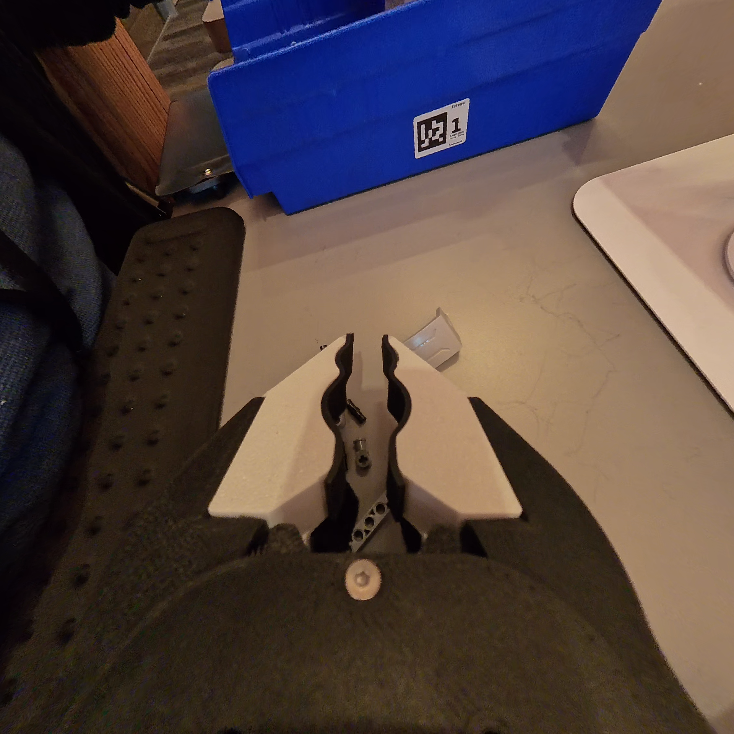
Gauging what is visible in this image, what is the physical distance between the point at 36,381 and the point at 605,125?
42.8 centimetres

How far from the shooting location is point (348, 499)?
164 millimetres

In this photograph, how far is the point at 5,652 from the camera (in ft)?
0.469

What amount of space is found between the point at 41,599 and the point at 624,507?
28.1 centimetres

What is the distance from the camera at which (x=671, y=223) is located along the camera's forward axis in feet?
0.630

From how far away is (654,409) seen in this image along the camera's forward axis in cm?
15.5

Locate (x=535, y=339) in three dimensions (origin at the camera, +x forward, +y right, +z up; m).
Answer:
(0.181, 0.099, 0.016)

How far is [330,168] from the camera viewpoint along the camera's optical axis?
0.234m

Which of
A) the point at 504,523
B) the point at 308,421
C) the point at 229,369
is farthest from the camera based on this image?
the point at 229,369

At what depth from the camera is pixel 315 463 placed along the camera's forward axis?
0.073 m

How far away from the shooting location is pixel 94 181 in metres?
0.266

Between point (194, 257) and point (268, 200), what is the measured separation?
0.303 feet

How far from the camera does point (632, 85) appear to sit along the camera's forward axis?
0.255m

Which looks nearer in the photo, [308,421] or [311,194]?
[308,421]

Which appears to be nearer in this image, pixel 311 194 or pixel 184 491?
pixel 184 491

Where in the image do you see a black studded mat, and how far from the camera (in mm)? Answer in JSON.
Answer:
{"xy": [159, 337], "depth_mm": 209}

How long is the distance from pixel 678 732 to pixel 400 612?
0.036m

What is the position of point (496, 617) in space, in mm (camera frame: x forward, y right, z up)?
(46, 19, -37)

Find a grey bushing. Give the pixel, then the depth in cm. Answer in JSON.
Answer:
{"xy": [361, 452], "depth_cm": 16.5}

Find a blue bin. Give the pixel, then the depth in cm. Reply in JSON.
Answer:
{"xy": [357, 99], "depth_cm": 19.5}
